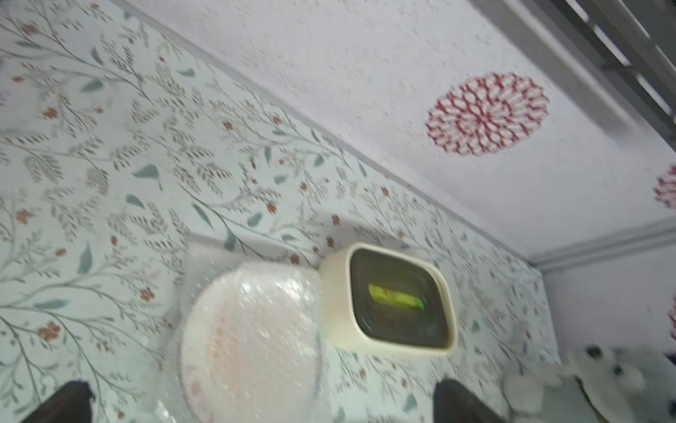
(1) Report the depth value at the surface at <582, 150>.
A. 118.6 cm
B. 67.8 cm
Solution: B. 67.8 cm
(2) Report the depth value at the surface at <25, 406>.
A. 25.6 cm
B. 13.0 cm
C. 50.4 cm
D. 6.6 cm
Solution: A. 25.6 cm
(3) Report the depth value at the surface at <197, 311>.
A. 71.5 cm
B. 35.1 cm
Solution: B. 35.1 cm
